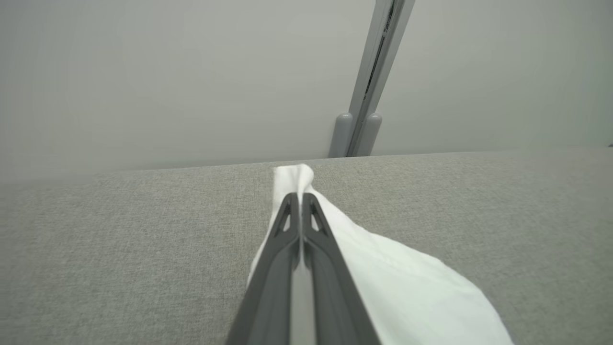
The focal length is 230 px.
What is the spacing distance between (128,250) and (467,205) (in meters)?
0.28

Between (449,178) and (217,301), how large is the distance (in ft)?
0.81

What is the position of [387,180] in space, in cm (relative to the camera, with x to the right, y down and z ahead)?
(7.8, -0.1, 23.6)

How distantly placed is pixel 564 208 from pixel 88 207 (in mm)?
449

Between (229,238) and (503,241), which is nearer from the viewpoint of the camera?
(229,238)

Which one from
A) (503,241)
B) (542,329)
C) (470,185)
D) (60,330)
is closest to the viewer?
(60,330)

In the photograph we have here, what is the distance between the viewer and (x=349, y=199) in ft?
0.69

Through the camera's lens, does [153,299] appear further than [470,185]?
No

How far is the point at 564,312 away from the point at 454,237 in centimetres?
8.5

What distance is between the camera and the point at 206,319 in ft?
0.43

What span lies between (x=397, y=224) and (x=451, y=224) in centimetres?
4.9

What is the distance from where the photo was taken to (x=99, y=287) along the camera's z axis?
13.5 centimetres

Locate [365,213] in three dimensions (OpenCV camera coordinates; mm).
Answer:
(47, 27, 199)

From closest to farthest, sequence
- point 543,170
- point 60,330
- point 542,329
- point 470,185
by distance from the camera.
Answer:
point 60,330
point 542,329
point 470,185
point 543,170

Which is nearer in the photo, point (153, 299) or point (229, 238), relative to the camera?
point (153, 299)

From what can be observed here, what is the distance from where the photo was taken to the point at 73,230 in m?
0.16

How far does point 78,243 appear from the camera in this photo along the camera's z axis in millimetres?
153

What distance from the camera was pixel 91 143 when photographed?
1.241 feet

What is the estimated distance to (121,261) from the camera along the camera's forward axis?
0.15 m

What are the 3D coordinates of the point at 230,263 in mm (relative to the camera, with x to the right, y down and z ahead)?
(-53, 54, 155)

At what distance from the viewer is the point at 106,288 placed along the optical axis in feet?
0.44

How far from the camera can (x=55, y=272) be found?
138 mm
